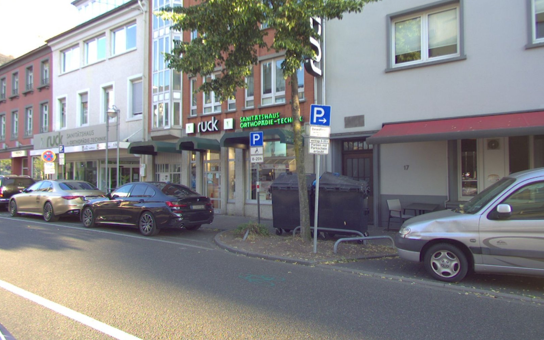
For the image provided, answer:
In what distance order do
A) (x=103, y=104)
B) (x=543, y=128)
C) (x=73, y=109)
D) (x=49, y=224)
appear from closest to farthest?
(x=543, y=128)
(x=49, y=224)
(x=103, y=104)
(x=73, y=109)

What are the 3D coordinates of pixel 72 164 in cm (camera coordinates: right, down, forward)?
(-1274, -30, 2133)

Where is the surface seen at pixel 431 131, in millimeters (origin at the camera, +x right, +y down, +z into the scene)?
(3727, -885, 7943)

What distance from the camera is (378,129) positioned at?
10152 millimetres

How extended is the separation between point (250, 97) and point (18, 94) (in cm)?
2127

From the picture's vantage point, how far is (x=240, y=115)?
12970 millimetres

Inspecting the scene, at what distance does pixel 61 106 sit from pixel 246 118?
15.2m

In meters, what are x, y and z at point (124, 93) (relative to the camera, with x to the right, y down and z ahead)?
(-7.54, -3.82, 17.14)

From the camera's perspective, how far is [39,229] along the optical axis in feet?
32.4

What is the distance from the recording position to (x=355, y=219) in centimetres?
783

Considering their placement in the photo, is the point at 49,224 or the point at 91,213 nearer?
the point at 91,213

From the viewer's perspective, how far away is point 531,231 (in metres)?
4.48

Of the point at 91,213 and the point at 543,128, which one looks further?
the point at 91,213

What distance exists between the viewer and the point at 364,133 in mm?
10079

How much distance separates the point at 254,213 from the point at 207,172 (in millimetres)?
3031

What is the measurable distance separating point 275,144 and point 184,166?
5.96 meters

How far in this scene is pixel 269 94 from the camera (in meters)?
12.4

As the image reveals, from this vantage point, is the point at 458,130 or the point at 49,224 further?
the point at 49,224

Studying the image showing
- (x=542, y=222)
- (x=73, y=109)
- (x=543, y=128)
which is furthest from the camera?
(x=73, y=109)

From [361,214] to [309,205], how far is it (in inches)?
48.0

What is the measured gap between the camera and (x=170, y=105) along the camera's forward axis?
1460 centimetres

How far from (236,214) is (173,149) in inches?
160

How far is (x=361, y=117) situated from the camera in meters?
10.5
